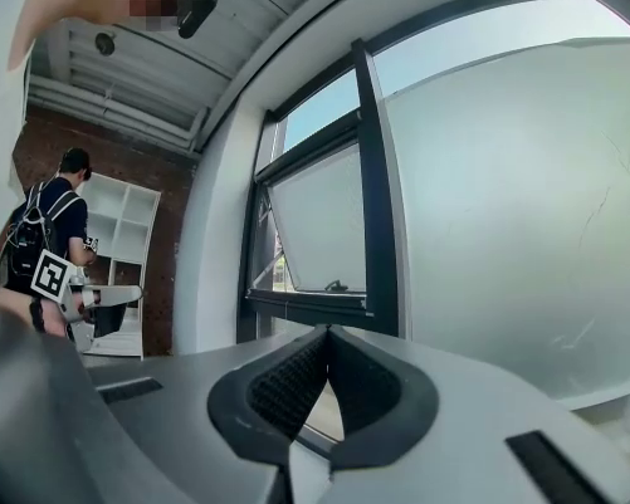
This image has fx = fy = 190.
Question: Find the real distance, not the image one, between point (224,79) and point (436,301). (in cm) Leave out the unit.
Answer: 235.5

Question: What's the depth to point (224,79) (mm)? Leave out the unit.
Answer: 1328

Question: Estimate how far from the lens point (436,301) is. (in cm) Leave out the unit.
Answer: 51.9

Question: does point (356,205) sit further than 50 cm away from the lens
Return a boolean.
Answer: True

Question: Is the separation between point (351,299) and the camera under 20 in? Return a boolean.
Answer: False

